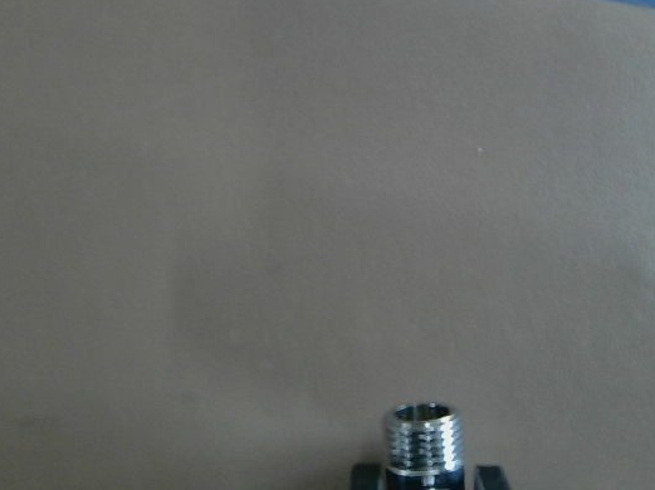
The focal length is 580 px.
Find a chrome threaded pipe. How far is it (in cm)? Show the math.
Pixel: (421, 430)
Endpoints: (387, 446), (462, 446)
Apparent span = 462 - 387 = 75 px
Real span ≈ 2.0 cm
Distance = focal length · real span / apparent span = 580 · 2.0 / 75 = 15.5 cm
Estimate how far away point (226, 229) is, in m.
0.184
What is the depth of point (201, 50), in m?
0.187
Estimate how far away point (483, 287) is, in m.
0.184
